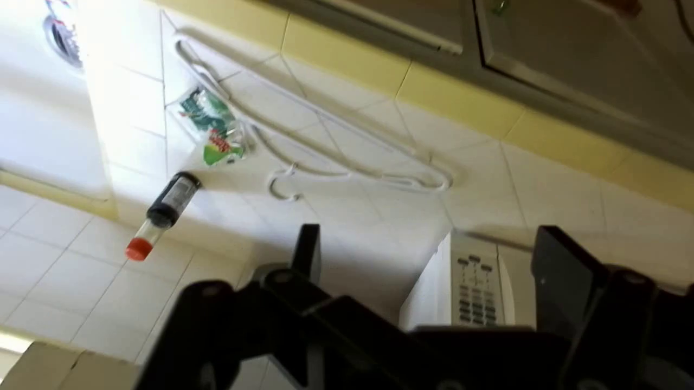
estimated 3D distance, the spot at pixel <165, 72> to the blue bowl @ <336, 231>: blue bowl not visible
